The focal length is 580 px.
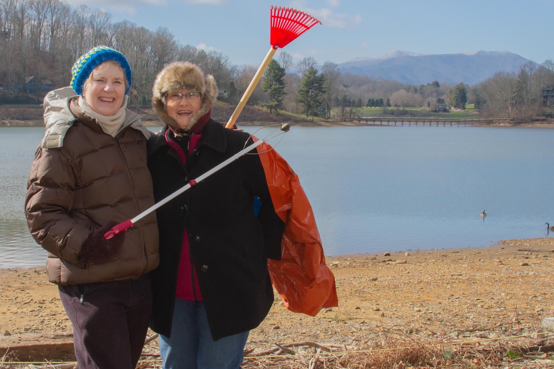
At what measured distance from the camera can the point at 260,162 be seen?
2658mm

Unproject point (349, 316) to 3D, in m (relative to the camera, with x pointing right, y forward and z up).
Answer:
(0.77, 6.32, -1.42)

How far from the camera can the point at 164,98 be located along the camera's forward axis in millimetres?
2657

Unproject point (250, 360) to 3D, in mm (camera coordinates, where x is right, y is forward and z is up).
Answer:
(-188, 4120, -1247)

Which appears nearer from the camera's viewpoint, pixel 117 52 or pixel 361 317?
pixel 117 52

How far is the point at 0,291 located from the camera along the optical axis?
7.99 metres

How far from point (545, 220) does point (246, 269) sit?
58.1 feet

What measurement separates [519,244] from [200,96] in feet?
41.9

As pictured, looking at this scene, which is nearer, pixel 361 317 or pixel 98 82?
pixel 98 82

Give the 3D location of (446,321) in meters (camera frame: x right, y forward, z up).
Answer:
(1.65, 5.83, -1.35)

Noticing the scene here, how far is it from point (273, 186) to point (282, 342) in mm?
2563

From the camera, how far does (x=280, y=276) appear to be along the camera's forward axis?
119 inches

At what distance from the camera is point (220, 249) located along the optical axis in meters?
2.56

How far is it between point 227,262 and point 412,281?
6488 mm

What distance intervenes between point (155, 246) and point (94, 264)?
12.0 inches

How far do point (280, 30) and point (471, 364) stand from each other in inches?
103

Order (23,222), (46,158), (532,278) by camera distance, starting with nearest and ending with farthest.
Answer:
(46,158), (532,278), (23,222)

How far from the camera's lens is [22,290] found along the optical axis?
8071 mm

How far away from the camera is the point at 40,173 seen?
7.48 ft

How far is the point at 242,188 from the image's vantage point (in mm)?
2664

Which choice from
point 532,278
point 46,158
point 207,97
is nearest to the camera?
point 46,158

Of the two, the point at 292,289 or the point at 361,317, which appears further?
the point at 361,317

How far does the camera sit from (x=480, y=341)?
455 centimetres
